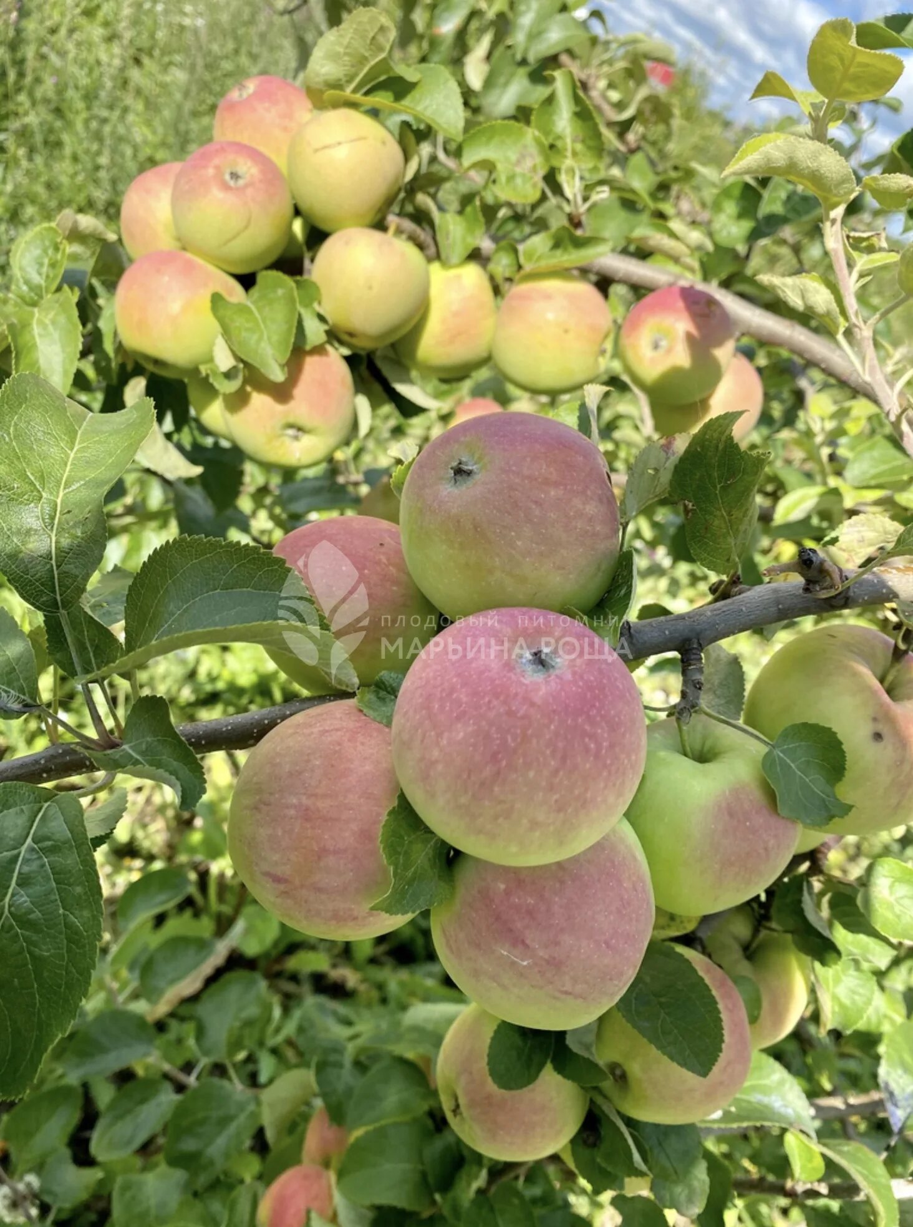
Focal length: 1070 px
the cluster of apple at (375,287) longest visible dimension	39 centimeters
estimated depth of the yellow-green apple at (518,738)	30 centimeters
the yellow-green apple at (518,738) - width	7 centimeters
